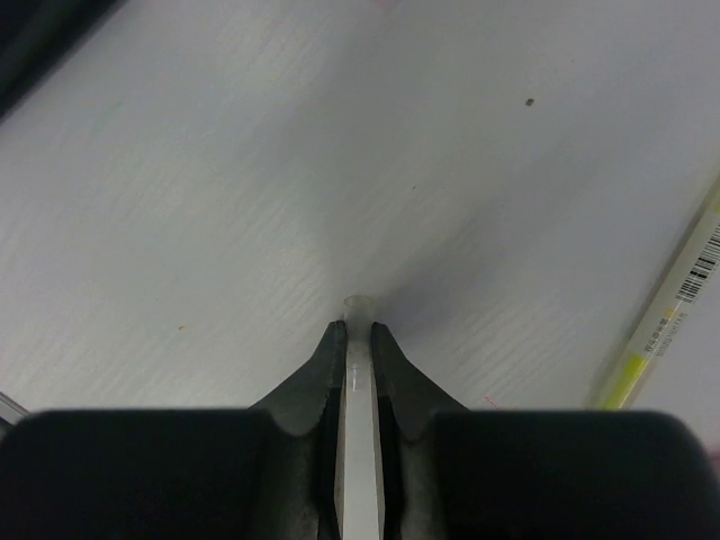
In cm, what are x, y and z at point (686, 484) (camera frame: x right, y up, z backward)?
(2.3, -1.5, -3.1)

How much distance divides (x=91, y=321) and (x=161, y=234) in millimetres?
46

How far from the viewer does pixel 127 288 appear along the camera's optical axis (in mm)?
153

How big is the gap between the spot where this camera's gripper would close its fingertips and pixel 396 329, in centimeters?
1.3

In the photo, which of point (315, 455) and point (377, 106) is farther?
point (377, 106)

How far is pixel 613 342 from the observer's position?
147 millimetres

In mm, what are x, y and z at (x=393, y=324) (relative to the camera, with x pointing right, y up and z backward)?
(10, -17, -150)

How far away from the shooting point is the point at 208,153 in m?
0.14

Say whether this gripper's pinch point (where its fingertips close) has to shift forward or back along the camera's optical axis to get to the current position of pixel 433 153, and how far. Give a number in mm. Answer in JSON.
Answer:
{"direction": "back", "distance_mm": 18}

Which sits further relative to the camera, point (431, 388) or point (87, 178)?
point (87, 178)

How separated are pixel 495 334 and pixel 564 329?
0.02m

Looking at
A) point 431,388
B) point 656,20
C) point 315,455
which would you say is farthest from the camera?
point 656,20

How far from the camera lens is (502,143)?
0.13 metres

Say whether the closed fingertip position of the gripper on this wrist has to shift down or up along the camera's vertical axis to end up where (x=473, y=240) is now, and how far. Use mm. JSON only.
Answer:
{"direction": "up", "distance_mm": 30}

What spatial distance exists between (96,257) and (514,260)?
5.51 inches

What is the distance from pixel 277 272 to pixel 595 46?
11.4 centimetres

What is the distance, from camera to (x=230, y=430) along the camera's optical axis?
0.04 meters

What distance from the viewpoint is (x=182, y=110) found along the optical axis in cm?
13.2

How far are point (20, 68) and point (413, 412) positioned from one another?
14.0 centimetres

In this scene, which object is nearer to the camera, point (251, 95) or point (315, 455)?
point (315, 455)

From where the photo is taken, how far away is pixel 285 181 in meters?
0.14

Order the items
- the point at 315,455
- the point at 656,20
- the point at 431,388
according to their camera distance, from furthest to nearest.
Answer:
the point at 656,20 > the point at 431,388 > the point at 315,455

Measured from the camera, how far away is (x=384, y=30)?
12.1 centimetres

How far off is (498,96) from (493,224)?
0.122 feet

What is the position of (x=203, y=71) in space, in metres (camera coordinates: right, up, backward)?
(-0.047, 0.059, -0.128)

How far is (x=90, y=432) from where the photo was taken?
0.03 meters

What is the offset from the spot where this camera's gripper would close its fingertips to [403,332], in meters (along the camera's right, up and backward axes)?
(0.015, 0.000, -0.002)
